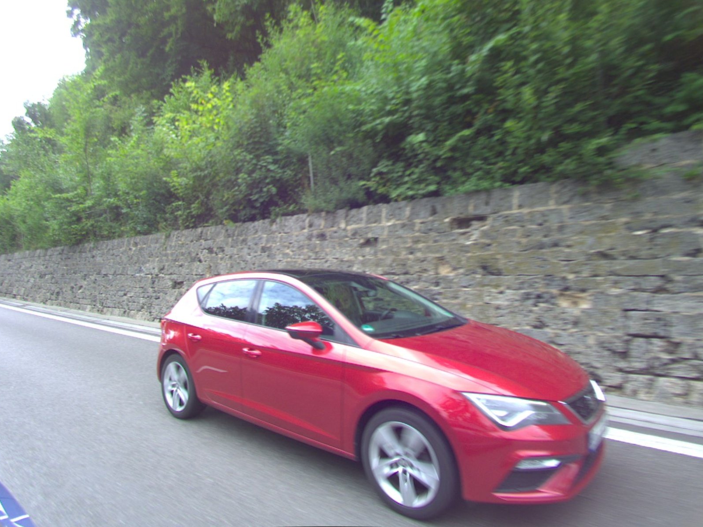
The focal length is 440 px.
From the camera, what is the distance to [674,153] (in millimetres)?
4950

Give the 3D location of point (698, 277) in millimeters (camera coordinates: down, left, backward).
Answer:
(133, -3462, -4550)

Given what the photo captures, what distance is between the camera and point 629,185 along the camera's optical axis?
16.7 ft

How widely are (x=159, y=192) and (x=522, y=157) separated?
9.93 m

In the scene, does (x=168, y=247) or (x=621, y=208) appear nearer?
(x=621, y=208)

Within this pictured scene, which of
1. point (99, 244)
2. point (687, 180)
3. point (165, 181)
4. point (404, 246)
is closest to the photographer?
point (687, 180)

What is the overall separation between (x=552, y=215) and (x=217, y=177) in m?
9.04

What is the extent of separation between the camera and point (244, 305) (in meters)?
5.46

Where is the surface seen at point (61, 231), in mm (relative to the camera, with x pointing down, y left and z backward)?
(-1263, 11757, -17263)

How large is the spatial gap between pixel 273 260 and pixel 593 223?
221 inches

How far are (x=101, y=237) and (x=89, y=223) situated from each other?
238 cm

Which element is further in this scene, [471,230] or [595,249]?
[471,230]

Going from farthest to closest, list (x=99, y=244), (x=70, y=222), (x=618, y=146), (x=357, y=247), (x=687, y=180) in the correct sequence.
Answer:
(x=70, y=222)
(x=99, y=244)
(x=357, y=247)
(x=618, y=146)
(x=687, y=180)

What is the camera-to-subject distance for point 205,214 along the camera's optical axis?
1160 cm

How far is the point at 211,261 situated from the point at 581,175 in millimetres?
7748

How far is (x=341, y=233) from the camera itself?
776 centimetres

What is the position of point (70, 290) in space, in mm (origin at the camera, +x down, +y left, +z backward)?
(997, 10549, -15960)

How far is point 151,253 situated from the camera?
12295mm

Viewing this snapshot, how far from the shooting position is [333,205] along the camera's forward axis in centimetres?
816

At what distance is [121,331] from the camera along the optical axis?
10715mm

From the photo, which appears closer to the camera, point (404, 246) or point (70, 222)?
point (404, 246)

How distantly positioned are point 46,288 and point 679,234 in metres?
21.1

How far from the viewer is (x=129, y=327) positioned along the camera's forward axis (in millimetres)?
11319
